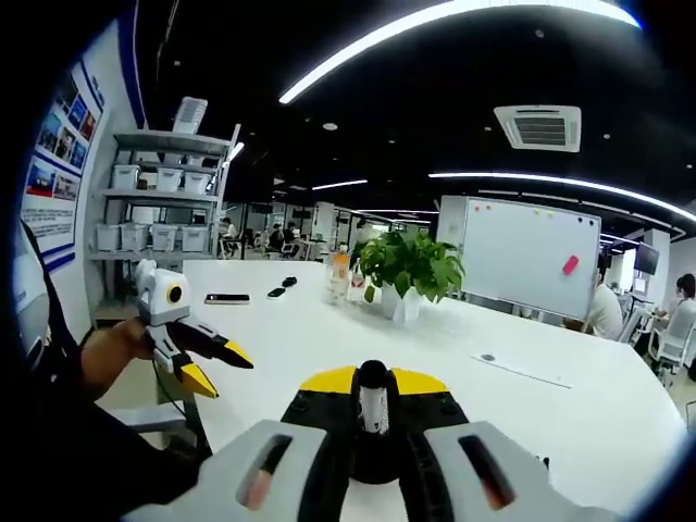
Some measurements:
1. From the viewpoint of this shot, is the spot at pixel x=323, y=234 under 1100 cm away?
yes
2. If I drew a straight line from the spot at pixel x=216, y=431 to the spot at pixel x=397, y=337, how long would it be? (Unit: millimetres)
approximately 512 mm
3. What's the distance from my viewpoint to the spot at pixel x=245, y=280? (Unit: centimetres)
approximately 100.4 cm
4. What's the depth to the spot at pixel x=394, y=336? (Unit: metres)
approximately 0.621 m
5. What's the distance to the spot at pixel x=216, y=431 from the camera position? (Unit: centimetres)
approximately 19.0 cm
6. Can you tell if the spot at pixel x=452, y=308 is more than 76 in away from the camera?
no
